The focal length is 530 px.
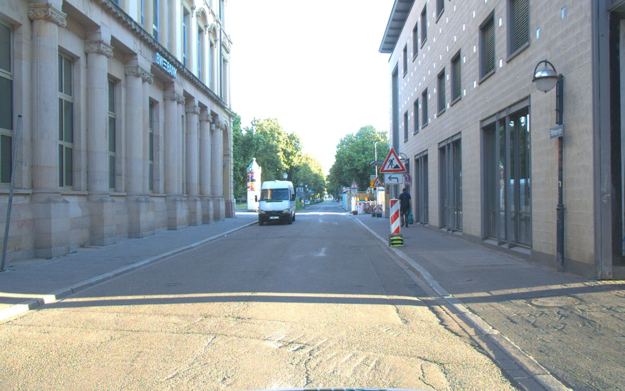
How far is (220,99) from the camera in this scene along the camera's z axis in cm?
3202

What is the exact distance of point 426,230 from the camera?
21.8 metres

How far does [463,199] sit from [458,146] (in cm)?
236

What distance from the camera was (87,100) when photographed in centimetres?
1606

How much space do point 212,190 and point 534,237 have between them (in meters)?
24.1

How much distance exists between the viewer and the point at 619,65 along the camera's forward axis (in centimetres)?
856

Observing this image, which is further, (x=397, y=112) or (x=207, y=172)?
(x=397, y=112)

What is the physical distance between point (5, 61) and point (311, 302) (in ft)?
32.8

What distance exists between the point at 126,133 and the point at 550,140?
47.2 feet

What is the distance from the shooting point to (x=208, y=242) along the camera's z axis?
62.8 ft

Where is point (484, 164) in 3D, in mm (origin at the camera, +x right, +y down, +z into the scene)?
(4809, -756, 15137)

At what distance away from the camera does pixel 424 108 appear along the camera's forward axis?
24.7 meters

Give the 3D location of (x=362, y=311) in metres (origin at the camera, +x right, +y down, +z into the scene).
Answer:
(0.63, 1.58, 7.30)

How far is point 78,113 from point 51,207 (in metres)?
3.93

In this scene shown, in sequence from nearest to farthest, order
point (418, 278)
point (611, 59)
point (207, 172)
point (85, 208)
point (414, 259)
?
point (611, 59) < point (418, 278) < point (414, 259) < point (85, 208) < point (207, 172)

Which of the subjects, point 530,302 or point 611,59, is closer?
point 530,302

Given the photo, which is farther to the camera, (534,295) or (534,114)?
(534,114)

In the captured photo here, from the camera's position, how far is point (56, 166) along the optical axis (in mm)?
13141

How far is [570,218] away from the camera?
959 centimetres

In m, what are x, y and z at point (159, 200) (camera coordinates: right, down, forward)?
(-6.76, 0.33, 22.44)

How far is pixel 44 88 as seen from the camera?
42.7 ft

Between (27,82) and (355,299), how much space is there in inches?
392

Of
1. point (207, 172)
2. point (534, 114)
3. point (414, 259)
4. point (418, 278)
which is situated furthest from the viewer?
point (207, 172)
